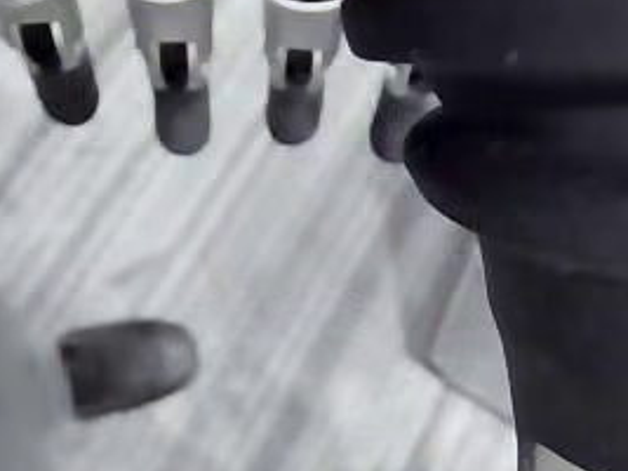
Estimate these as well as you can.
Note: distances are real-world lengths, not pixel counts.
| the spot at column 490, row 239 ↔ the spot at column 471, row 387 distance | 59.9 centimeters. |
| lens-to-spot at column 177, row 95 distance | 16.8 centimeters. |
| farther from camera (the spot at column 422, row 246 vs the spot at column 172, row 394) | The spot at column 422, row 246. |
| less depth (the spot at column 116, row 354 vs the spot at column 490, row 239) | The spot at column 490, row 239. |
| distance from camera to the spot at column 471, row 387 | 63.5 centimeters. |
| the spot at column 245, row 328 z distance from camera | 58.7 centimeters. |
